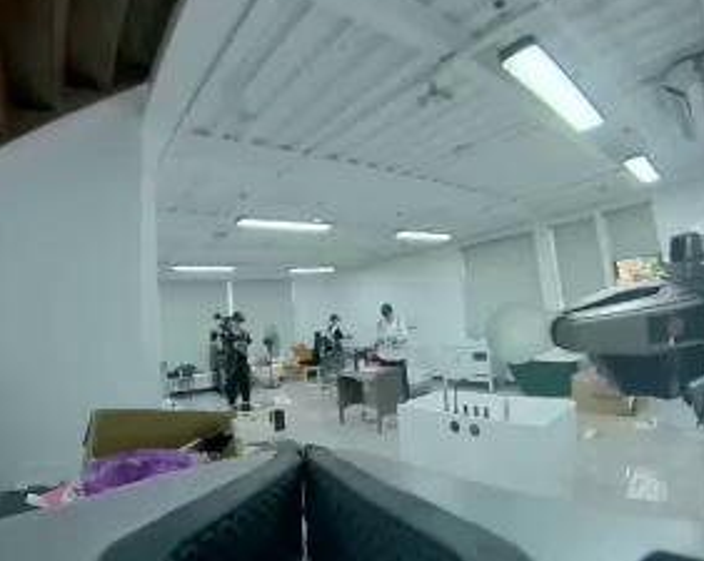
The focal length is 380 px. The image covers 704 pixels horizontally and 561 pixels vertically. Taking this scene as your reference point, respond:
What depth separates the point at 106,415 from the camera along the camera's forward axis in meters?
1.091

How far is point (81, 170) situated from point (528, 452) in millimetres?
3340

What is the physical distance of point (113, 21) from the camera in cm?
107.1

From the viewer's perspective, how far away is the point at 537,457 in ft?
8.378

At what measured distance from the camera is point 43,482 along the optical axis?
3.124 ft

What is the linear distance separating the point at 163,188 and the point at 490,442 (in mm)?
3634

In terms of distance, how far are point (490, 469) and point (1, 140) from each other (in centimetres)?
373.6

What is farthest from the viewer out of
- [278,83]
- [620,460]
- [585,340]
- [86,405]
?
[620,460]

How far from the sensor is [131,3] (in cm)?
115.3

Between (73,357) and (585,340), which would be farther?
(73,357)

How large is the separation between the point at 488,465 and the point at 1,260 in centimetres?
340.5

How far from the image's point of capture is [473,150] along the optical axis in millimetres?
3278

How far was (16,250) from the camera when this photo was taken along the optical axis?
4.043 feet

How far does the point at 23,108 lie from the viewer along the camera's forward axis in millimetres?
1203

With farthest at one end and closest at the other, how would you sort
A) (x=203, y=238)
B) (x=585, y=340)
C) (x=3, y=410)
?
(x=203, y=238)
(x=3, y=410)
(x=585, y=340)

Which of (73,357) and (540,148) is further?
(540,148)

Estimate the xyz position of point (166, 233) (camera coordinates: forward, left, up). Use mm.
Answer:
(4152, 2222, 566)

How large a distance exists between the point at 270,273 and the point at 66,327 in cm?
422.8

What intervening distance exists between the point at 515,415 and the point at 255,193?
3.145 m

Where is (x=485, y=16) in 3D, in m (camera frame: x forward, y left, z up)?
(1.645, -0.714, 1.313)

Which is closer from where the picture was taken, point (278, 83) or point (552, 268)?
point (278, 83)

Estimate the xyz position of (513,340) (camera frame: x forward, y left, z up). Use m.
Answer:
(0.267, -0.116, -0.043)

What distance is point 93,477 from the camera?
1.414ft
